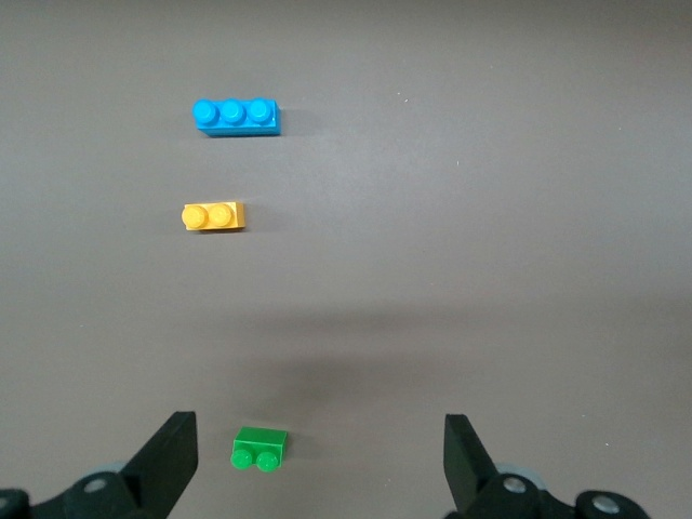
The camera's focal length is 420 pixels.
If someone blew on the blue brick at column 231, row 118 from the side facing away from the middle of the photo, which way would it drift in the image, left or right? right
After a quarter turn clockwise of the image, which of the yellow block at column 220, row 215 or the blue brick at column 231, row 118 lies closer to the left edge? the yellow block
